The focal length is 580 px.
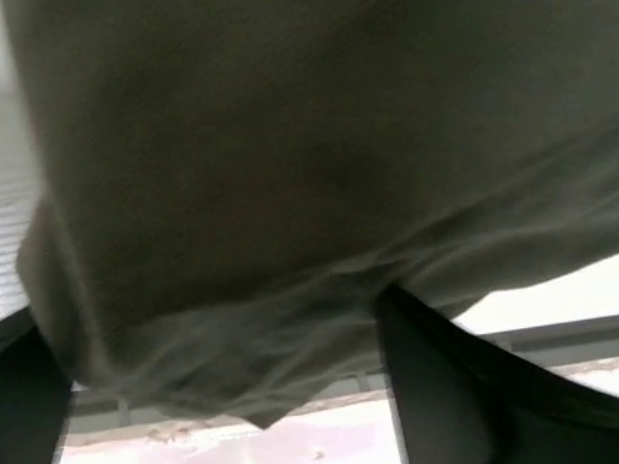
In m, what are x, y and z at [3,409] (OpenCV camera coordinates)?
(-0.053, 0.031, 0.094)

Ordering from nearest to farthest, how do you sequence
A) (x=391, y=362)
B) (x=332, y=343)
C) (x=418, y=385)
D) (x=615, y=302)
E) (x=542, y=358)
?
(x=418, y=385), (x=391, y=362), (x=332, y=343), (x=615, y=302), (x=542, y=358)

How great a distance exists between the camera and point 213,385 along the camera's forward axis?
6.35 inches

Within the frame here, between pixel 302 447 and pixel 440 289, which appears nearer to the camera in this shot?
pixel 440 289

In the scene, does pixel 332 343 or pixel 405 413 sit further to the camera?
pixel 332 343

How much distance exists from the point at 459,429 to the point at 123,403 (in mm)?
144

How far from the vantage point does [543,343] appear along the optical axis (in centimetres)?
21.7

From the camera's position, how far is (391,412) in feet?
0.75

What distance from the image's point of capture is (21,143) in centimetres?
10.3

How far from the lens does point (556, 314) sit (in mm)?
198

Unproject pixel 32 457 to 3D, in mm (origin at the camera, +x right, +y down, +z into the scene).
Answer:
(-54, 44, 107)

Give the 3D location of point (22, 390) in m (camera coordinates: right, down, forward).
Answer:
(-0.054, 0.030, 0.102)

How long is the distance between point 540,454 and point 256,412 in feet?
0.47

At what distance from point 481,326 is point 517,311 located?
1.2 centimetres

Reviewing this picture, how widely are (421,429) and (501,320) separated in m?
0.10

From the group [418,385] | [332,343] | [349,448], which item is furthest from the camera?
[349,448]

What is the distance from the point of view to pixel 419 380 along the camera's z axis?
0.11m

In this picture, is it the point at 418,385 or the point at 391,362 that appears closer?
the point at 418,385

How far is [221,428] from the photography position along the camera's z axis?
21.4 cm

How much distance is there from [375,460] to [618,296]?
134mm

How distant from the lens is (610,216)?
15.1 cm

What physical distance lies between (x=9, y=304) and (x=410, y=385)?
0.331 ft

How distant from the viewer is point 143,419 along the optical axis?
0.21m
